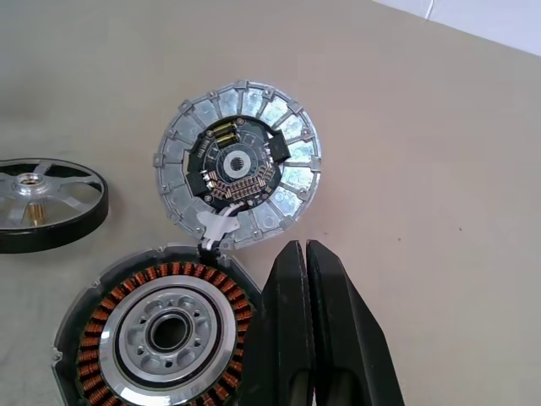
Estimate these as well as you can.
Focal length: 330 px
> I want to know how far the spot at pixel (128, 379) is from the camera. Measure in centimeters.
Somewhere near 13.4 cm.
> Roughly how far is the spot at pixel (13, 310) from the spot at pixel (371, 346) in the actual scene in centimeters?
Straight line: 18.6 cm.
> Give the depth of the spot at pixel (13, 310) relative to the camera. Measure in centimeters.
It's 17.0 cm away.
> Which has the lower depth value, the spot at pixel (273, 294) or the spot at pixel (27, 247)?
The nearer one is the spot at pixel (273, 294).
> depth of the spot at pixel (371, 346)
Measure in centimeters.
It's about 6.4 cm away.
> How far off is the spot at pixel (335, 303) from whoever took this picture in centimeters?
6.9 cm.
